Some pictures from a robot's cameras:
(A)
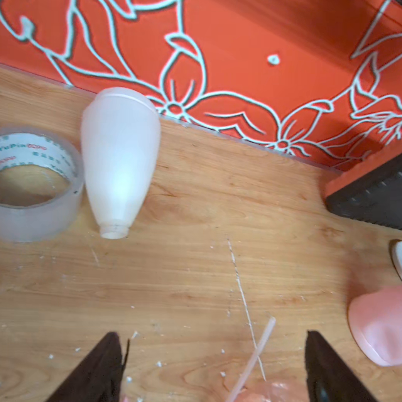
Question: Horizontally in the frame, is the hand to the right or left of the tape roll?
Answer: right

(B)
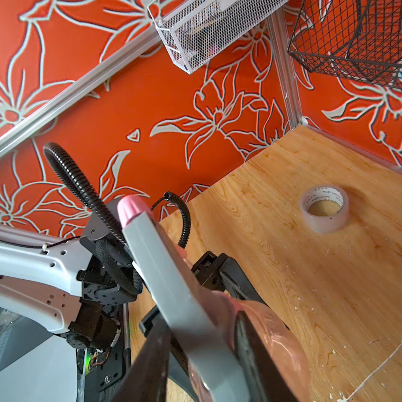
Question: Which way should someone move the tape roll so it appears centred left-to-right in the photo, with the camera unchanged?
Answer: left

